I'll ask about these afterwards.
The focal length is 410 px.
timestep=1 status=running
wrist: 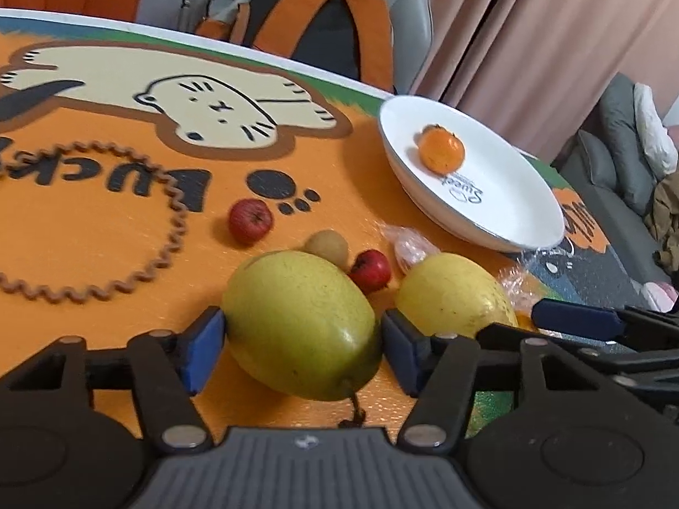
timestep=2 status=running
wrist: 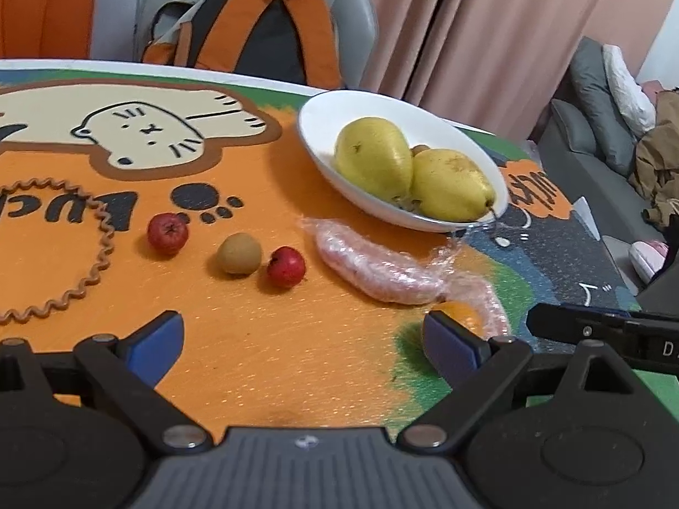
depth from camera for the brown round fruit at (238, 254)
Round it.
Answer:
approx. 10 inches
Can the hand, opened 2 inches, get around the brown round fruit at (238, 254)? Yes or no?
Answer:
yes
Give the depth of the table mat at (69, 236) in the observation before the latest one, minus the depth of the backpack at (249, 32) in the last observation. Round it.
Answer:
-18 inches
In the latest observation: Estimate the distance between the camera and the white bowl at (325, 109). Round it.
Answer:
approx. 15 inches
